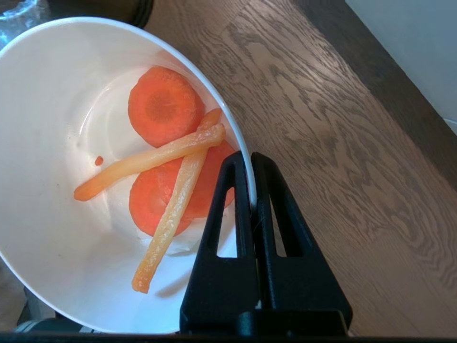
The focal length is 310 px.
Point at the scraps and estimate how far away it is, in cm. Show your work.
Location: (163, 107)
Edge pixels: (139, 78), (185, 135)
Size in pixels = sqrt((185 - 139)^2 + (135 - 78)^2) = 73 px
Real size: about 3.3 cm
Distance from the camera = focal length * real size / size in pixels = 310 * 3.3 / 73 = 14.0 cm
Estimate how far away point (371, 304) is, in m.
0.837
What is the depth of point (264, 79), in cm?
67.6
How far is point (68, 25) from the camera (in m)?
0.110
